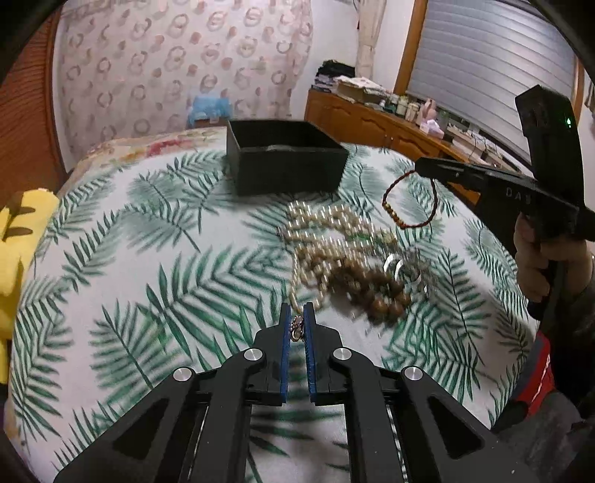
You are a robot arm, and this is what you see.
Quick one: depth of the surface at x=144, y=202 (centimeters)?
21.6 centimeters
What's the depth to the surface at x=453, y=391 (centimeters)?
12.5 centimeters
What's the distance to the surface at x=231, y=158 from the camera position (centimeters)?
26.6 centimeters
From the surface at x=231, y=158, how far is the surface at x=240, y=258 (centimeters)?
15.3 centimeters
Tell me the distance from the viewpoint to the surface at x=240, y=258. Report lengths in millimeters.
186 millimeters
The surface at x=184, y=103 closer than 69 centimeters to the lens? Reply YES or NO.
NO
